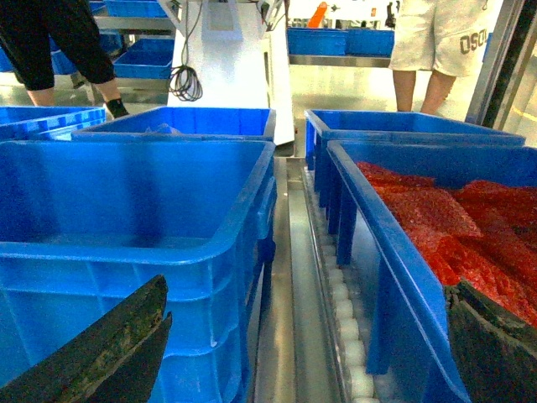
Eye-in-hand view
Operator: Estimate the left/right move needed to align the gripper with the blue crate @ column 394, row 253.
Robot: 7 centimetres to the right.
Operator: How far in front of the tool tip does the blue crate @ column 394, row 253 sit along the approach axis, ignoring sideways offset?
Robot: About 10 centimetres.
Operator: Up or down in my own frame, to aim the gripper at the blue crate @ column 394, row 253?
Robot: Down.
